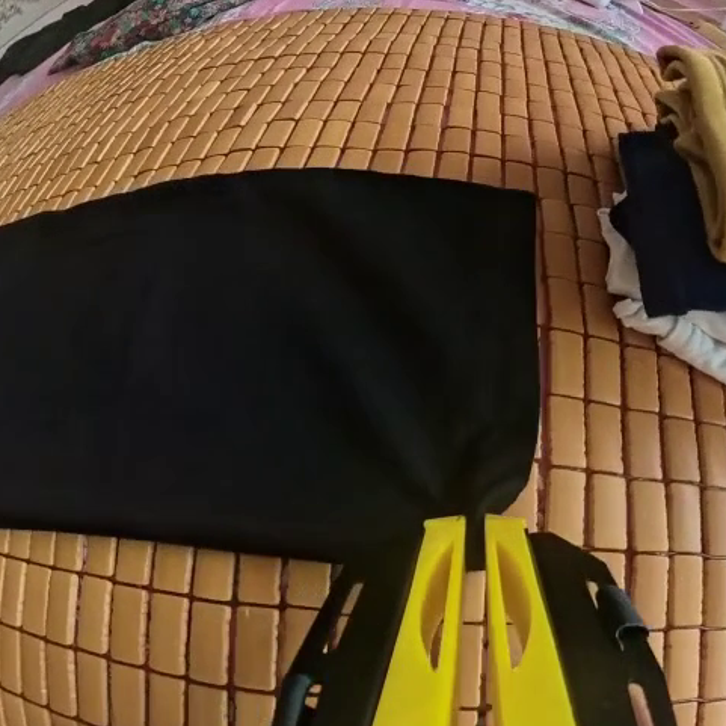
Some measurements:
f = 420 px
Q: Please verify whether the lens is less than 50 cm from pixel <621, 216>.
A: yes
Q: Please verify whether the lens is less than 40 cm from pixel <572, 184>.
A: yes
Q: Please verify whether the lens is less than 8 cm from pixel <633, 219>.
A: no
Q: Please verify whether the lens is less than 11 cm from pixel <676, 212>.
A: no
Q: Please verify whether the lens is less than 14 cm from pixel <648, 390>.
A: no
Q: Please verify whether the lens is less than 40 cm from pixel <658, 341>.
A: yes
